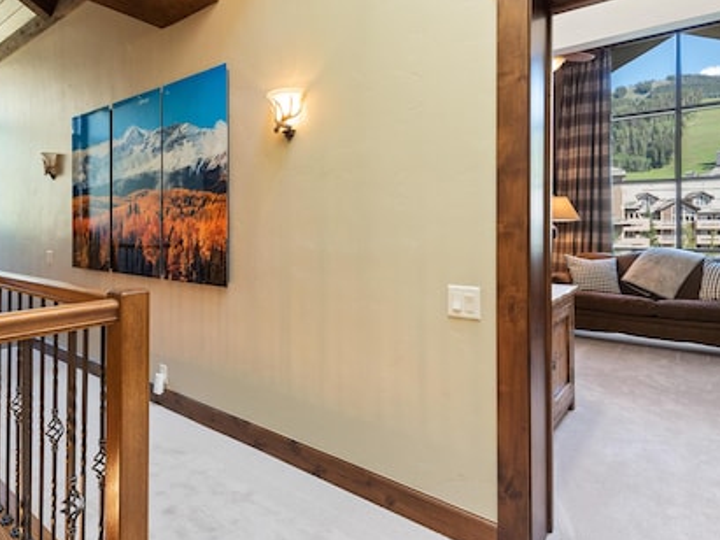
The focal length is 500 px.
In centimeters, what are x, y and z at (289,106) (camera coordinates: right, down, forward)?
(-38, -86, 253)

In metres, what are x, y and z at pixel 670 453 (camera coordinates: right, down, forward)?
(1.62, 0.97, 3.02)

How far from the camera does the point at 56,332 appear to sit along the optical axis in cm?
118

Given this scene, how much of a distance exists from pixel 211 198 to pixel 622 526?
102 inches

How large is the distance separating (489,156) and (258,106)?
4.62ft

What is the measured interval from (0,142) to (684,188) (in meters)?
7.87

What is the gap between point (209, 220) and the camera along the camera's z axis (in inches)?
118

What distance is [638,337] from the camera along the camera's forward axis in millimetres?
5684

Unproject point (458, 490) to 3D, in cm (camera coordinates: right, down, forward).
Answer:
(37, 88, 214)

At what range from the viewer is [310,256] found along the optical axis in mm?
2574

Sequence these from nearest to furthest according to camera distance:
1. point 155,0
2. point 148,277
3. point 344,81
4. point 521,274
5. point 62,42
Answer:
point 521,274 → point 344,81 → point 155,0 → point 148,277 → point 62,42

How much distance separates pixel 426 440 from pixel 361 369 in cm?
42

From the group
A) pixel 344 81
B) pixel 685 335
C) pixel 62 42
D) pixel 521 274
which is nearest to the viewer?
pixel 521 274

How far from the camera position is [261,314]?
9.24ft

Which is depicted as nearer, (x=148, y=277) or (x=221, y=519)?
(x=221, y=519)

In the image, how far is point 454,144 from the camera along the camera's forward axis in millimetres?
2065

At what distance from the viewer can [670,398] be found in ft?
12.8

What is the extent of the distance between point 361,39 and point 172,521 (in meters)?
2.31

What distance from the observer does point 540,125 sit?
2.01 m

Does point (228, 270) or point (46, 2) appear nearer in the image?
point (228, 270)

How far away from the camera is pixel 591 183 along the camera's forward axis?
22.0ft

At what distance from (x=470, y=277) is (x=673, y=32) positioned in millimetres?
5923

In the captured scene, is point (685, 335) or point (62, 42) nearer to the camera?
point (62, 42)
